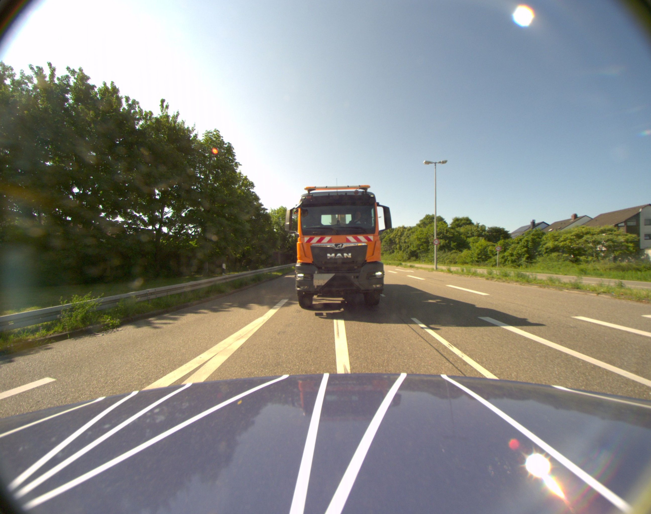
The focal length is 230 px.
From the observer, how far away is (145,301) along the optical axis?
6996 millimetres

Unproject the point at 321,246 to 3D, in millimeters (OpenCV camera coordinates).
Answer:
(-125, -321, 5779)

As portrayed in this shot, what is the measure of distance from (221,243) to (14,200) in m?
8.97

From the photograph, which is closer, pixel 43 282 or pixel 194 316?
pixel 194 316

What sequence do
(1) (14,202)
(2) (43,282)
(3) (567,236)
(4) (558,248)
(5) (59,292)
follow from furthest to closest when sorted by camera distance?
(4) (558,248), (3) (567,236), (2) (43,282), (5) (59,292), (1) (14,202)

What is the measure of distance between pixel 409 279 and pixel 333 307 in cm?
937

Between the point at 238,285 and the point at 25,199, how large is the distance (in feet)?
32.5

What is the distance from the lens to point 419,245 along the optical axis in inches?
2218

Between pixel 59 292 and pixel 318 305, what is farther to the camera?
pixel 59 292

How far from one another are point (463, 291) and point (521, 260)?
25.9 meters

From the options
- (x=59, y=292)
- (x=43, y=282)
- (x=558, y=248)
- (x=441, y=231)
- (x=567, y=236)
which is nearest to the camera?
(x=59, y=292)

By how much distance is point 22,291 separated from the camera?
1141 centimetres

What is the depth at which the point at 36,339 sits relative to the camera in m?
4.70

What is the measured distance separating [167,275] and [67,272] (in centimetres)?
509

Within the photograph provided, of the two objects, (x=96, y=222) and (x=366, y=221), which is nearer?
(x=366, y=221)

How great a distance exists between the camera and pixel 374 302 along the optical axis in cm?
668

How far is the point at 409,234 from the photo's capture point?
218ft

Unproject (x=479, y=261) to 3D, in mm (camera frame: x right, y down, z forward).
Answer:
(24141, 347, 36150)

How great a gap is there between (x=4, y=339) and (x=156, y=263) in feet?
48.5

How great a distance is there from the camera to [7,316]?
6542 millimetres

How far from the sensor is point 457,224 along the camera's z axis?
6223cm

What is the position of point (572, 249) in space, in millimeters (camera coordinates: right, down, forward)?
(26170, -1084, 24326)

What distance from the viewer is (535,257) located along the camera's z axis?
27.8m
